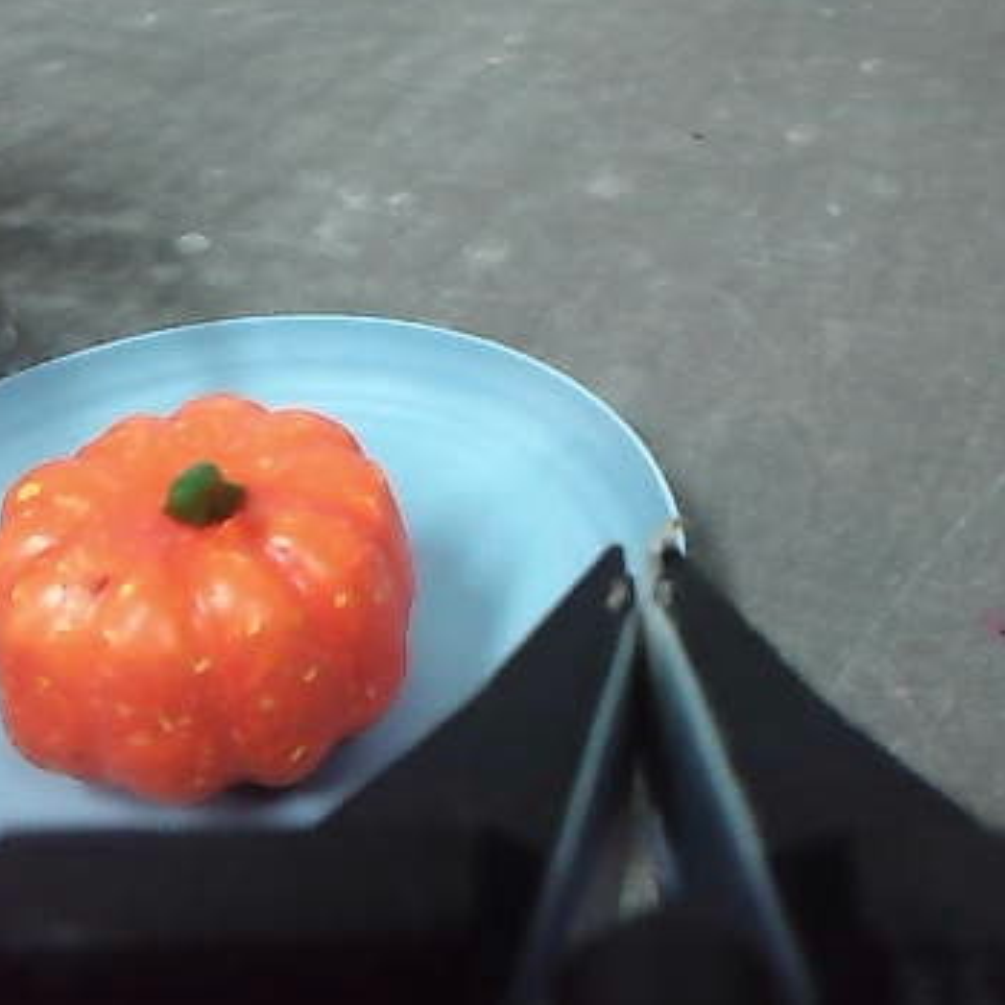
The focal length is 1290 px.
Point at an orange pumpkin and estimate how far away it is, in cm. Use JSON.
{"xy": [200, 577], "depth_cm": 23.0}
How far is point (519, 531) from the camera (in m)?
0.317
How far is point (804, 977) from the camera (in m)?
0.066
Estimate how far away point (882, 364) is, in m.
0.382
